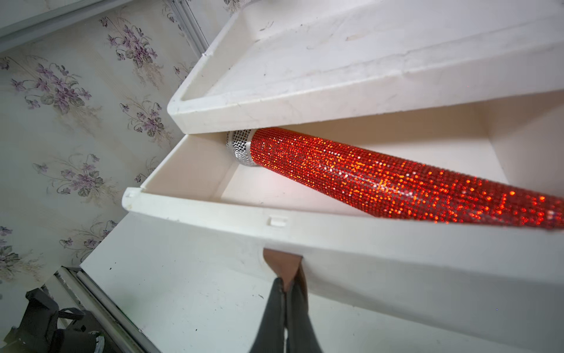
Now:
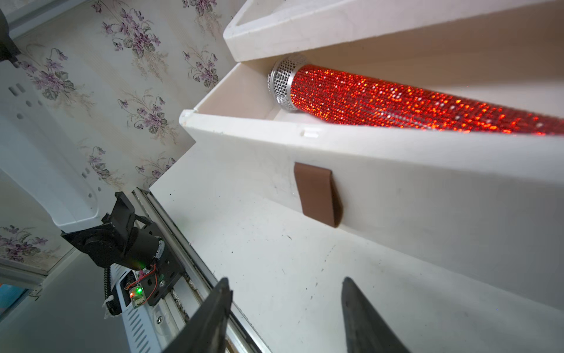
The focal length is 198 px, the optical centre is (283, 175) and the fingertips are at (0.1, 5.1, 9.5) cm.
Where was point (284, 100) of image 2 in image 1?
[243, 155]
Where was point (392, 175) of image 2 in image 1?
[363, 263]
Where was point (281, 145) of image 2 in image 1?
[248, 236]
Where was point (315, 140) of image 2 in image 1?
[284, 230]
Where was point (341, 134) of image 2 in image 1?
[308, 223]
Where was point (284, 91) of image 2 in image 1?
[243, 146]
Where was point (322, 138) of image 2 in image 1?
[291, 228]
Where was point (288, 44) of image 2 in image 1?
[238, 123]
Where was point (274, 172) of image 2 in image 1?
[240, 252]
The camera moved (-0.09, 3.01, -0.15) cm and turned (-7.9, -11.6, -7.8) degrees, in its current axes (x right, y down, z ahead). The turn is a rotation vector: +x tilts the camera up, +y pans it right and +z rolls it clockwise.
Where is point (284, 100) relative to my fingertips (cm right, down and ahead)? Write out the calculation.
Same point in image 1: (243, 155)
Lens distortion: small, but non-square pixels can throw off triangulation
Depth: about 19.3 cm
Right of the camera: about 0.1 cm
Down from the camera: about -6.8 cm
Offset = (right, down, depth) - fingertips = (0.1, -6.8, 19.3) - (0.1, 5.1, 9.5) = (0.0, -11.9, 9.8) cm
Is that point where the fingertips would close? no
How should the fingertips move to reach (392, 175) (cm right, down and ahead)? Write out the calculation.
Same point in image 1: (363, 263)
Lens distortion: small
Corrected for the turn = (363, 263) rotated by (7.9, 11.6, 7.8) degrees = (396, 252)
Disparity in y = 252 - 175 = 77 px
Pixels from centre = 252 - 175 = 77 px
Depth = (focal length * move down - pixels from centre * move ahead) / disparity = (198 * 3.01 - 77 * (-0.15)) / 77 = (595.98 - (-11.55)) / 77 = 607.53 / 77 = 7.9 cm
Right of the camera = (x - centre x) * depth / focal length = (392 - 283) * 7.9 / 198 = 4.3 cm
Down from the camera = (y - centre y) * depth / focal length = (175 - 175) * 7.9 / 198 = 0.0 cm
Offset = (right, down, depth) - fingertips = (4.3, 0.0, 7.9) - (0.1, 5.1, 9.5) = (4.2, -5.1, -1.6) cm
Is that point where the fingertips would close? no
